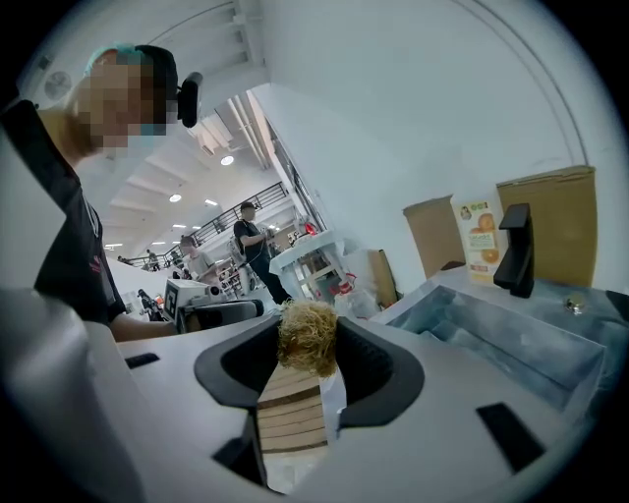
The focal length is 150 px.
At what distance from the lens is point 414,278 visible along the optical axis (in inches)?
27.35

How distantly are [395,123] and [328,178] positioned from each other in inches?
35.69

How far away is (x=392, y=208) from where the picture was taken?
0.639m

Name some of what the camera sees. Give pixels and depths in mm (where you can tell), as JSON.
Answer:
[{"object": "black faucet", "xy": [514, 251]}, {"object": "tan fibre scrubber", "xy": [306, 338], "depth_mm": 95}, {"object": "orange-printed carton", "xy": [480, 239]}]

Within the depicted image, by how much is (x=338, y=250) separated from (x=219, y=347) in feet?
4.026

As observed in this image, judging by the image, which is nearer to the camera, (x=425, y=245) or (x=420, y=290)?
(x=420, y=290)

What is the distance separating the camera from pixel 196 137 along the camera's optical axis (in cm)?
308.3

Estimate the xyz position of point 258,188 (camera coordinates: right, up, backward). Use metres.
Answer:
(-2.177, 2.352, -5.594)

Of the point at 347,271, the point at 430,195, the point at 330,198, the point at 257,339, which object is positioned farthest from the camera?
the point at 330,198

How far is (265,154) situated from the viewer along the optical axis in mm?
5118

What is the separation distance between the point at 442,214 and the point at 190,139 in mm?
5889

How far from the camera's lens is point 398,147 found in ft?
1.397

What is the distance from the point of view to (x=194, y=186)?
461.8cm

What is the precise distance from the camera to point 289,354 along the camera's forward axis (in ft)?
0.313

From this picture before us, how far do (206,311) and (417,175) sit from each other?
0.653 metres

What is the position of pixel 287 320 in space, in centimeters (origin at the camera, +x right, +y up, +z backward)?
(-1.8, -5.4, -9.9)

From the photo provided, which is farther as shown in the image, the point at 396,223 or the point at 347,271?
the point at 347,271

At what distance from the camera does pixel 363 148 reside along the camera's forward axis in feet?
2.015
